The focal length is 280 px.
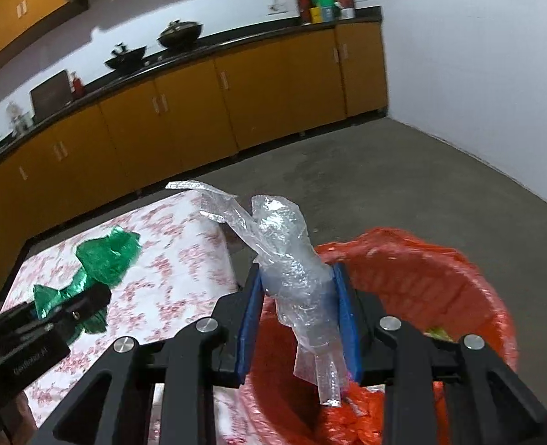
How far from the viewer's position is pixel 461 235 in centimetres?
89.8

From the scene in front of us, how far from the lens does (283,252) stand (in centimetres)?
12.3

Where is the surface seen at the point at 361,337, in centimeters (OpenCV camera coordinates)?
(2.6, 3.5, 7.6)

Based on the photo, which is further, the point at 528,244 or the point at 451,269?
the point at 528,244

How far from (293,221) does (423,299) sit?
0.934ft

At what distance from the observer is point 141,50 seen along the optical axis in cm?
143.9

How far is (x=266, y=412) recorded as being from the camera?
0.684 ft

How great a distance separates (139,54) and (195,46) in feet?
1.292

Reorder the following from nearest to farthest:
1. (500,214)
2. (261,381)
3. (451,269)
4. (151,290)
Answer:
1. (261,381)
2. (451,269)
3. (151,290)
4. (500,214)

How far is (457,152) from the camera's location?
1.336 metres

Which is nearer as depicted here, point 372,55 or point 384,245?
point 384,245

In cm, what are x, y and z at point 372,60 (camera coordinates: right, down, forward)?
(66.6, -111.1, 162.4)

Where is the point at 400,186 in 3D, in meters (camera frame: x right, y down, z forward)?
(0.601, -0.165, 1.228)

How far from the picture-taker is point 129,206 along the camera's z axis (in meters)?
1.681

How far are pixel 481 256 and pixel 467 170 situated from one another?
2.029ft

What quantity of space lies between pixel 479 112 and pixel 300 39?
1130 mm

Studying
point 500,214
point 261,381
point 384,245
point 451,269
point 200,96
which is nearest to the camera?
point 261,381

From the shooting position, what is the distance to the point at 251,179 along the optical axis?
5.234 ft

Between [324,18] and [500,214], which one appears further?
[324,18]

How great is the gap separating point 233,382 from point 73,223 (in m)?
2.201

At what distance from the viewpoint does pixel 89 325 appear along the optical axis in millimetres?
158

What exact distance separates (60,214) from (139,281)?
181.5 centimetres

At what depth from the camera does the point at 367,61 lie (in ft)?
5.312
